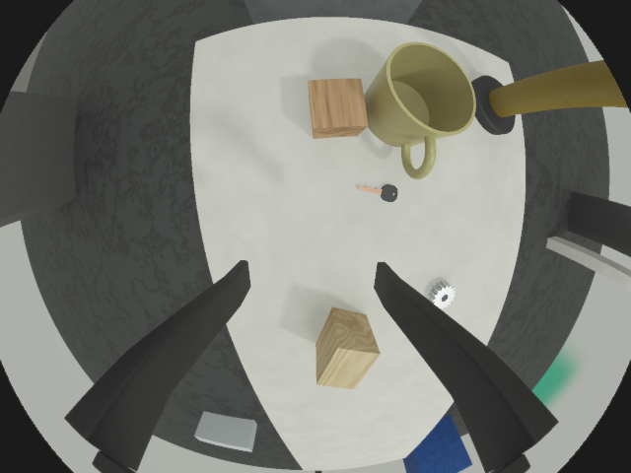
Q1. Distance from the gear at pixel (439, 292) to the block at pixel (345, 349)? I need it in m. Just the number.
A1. 0.152

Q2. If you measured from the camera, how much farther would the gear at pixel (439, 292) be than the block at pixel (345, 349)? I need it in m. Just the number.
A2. 0.052

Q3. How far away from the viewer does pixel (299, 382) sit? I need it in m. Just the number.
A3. 0.312

